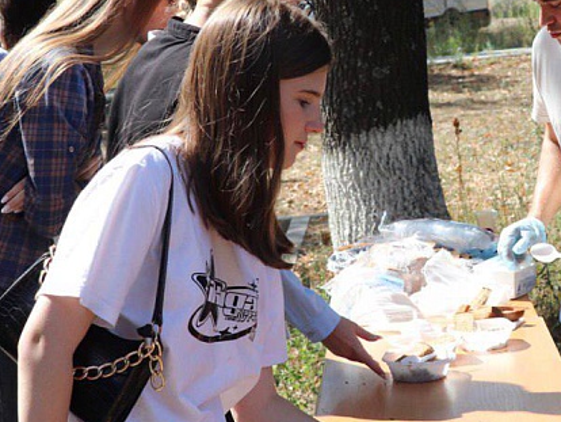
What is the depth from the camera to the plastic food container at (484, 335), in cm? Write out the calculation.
Edge pixels: (459, 337), (513, 330)
Real size across the view ≈ 15.7 cm
Size in the image = sqrt((513 - 459)^2 + (337 - 330)^2) = 54 px
Focal length ≈ 1100 px
Distance from the camera = focal length * real size / size in the image = 1100 * 15.7 / 54 = 319.8 cm
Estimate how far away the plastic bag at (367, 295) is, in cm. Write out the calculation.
Edge pixels: (330, 306), (416, 306)
Real size across the view ≈ 27.5 cm
Size in the image = 416 - 330 = 86 px
Distance from the camera = focal length * real size / size in the image = 1100 * 27.5 / 86 = 351.7 cm
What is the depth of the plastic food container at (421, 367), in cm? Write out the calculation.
Edge pixels: (384, 363), (453, 359)
Real size across the view ≈ 17.8 cm
Size in the image = sqrt((453 - 384)^2 + (363 - 359)^2) = 69 px
Distance from the camera = focal length * real size / size in the image = 1100 * 17.8 / 69 = 283.8 cm
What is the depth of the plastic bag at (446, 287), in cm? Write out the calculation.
Edge pixels: (450, 252), (424, 315)
Real size across the view ≈ 22.3 cm
Size in the image = sqrt((450 - 424)^2 + (315 - 252)^2) = 68 px
Distance from the camera = focal length * real size / size in the image = 1100 * 22.3 / 68 = 360.7 cm
